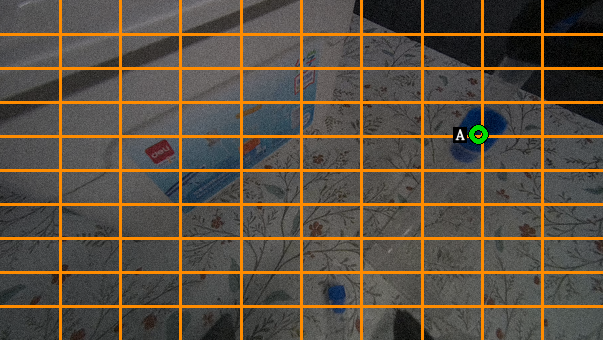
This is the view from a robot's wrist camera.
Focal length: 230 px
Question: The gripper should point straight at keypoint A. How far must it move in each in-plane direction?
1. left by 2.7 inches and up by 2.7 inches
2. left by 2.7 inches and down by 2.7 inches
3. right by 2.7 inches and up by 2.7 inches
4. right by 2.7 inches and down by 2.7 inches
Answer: 3

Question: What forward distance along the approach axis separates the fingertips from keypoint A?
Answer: 1.2 inches

